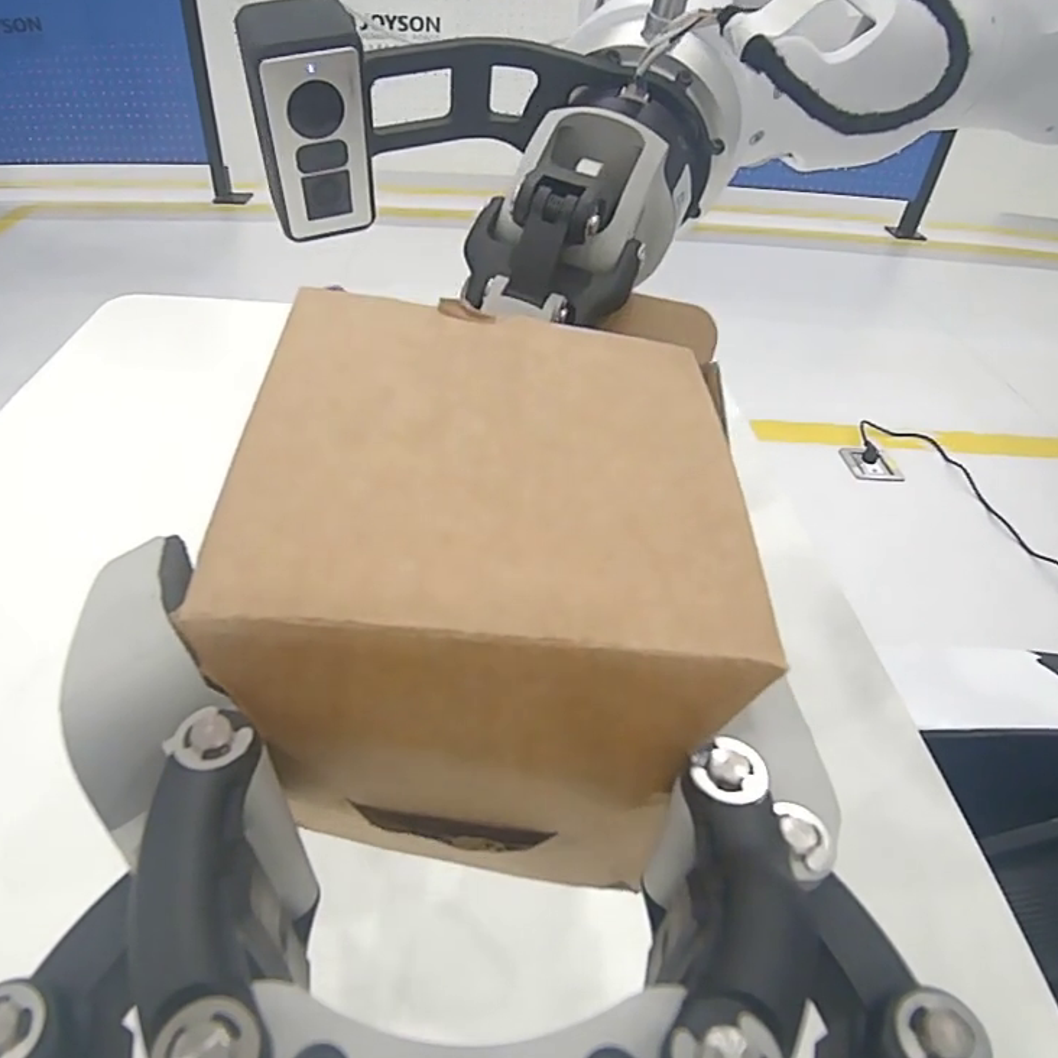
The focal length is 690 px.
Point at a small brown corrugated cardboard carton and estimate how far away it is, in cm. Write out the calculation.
Pixel: (483, 594)
Edge pixels: (192, 579), (767, 598)
Size in the image = √((767 − 192)² + (598 − 579)²) = 575 px
True size ≈ 7.3 cm
Distance from the camera = focal length × true size / size in the image = 690 × 7.3 / 575 = 8.8 cm
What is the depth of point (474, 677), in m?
0.088
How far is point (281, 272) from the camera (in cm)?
230.7
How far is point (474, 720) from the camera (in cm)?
9.5
